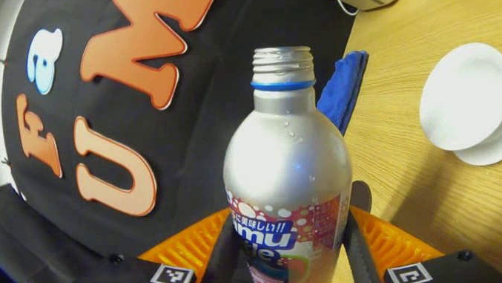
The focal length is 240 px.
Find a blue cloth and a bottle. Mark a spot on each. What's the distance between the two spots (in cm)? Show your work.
Blue cloth: pixel (339, 92), depth ≈ 45.6 cm
Bottle: pixel (287, 165), depth ≈ 9.0 cm
Offset in the image plane ≈ 12.9 cm
Depth offset = 45.6 − 9.0 = 36.6 cm
Straight-line distance = √(offset in the image plane² + depth offset²) = √(12.9² + 36.6²) = 38.8 cm
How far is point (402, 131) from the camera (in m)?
0.246
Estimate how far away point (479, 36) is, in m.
0.151
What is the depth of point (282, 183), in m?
0.088
